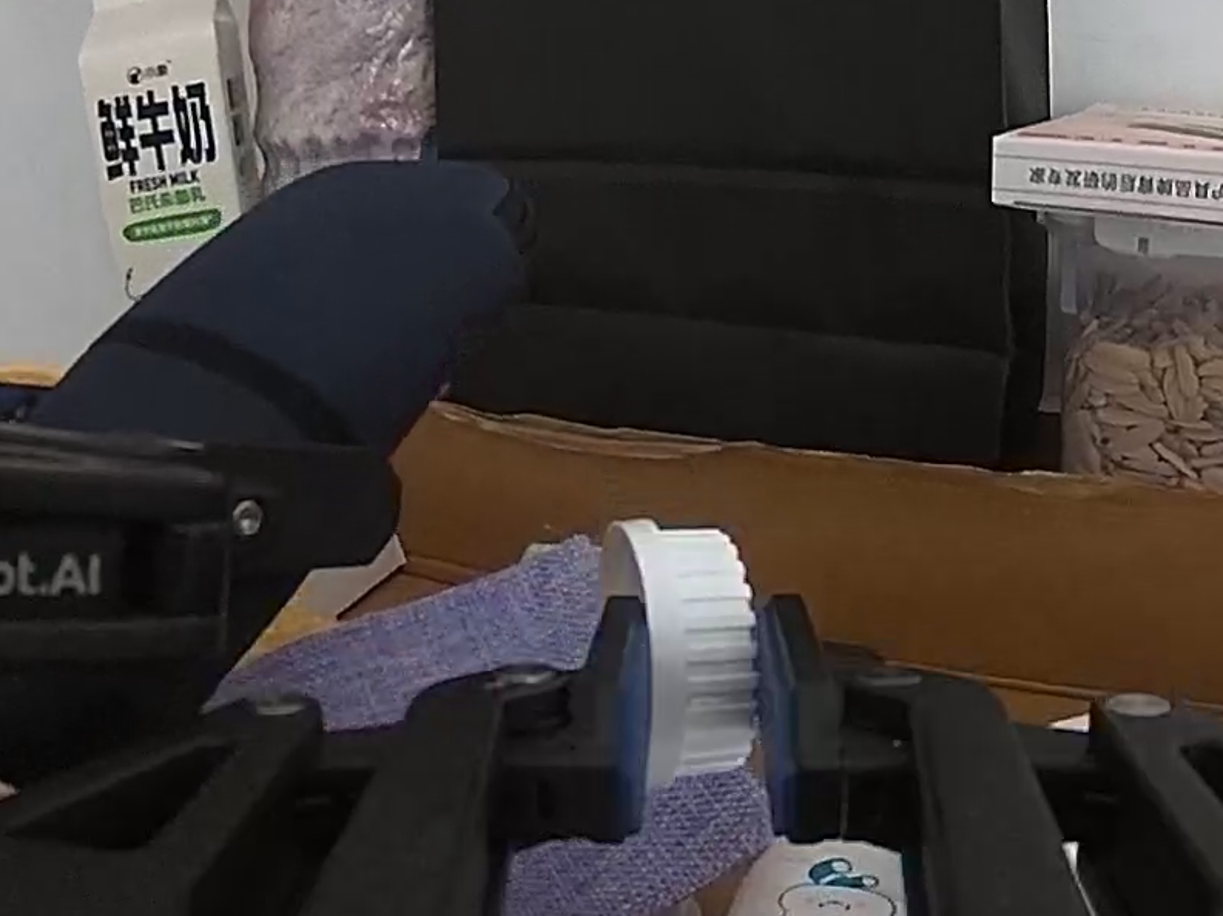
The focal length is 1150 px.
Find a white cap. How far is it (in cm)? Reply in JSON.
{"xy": [687, 572], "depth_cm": 13.0}
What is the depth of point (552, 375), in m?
0.512
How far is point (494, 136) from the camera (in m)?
0.490
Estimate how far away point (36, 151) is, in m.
0.808
